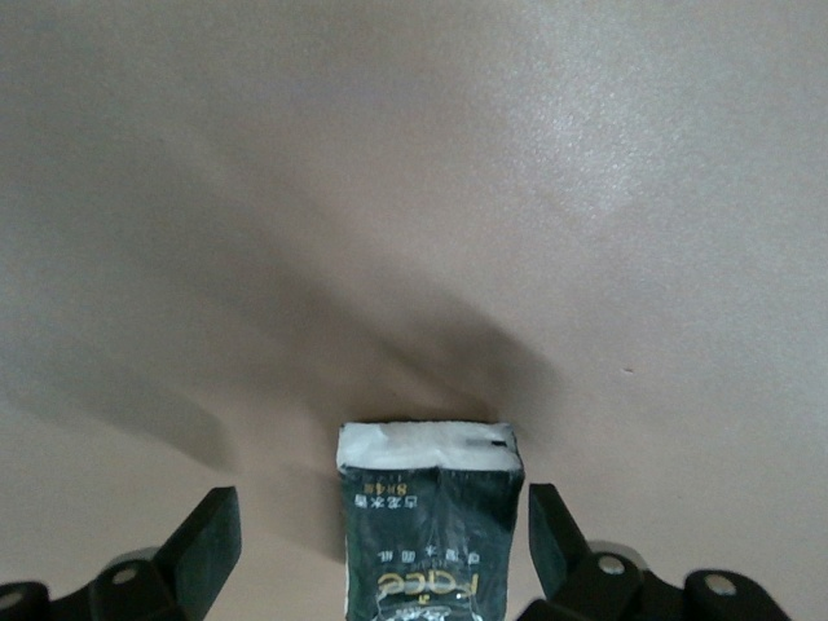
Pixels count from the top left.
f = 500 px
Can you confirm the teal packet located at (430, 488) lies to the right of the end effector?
Yes

